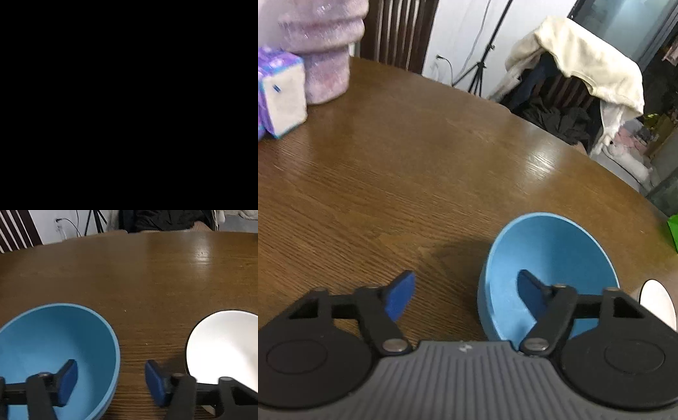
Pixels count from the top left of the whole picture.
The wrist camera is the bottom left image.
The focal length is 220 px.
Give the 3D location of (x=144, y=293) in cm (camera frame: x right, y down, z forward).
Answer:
(2.4, -3.3, 33.7)

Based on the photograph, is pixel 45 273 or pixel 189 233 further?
pixel 189 233

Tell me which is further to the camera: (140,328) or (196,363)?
(140,328)

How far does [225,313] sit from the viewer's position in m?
0.216

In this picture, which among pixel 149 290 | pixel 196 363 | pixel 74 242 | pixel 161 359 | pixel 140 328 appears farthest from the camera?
pixel 74 242

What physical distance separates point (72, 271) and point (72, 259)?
0.045 m

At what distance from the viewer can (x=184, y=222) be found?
0.998 metres

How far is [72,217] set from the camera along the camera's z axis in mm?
1457

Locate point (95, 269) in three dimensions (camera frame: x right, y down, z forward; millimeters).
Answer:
(-61, -83, 394)

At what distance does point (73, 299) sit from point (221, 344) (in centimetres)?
23.5

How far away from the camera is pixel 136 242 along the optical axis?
44.8 cm

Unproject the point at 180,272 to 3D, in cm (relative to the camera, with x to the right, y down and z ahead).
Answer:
(8.7, -7.1, 36.3)

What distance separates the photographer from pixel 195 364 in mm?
191

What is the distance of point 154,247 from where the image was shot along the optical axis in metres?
0.426

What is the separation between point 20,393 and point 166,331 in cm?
22.4

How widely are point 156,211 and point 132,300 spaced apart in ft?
2.908

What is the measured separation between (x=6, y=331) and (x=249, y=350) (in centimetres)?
27.0

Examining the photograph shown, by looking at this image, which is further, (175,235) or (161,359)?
(175,235)

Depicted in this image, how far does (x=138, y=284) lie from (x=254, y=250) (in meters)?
0.268

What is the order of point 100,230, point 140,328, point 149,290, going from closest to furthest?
point 140,328
point 149,290
point 100,230

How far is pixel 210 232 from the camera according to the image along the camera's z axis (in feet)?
1.478

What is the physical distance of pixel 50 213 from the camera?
1.217 meters

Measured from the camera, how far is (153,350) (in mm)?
267
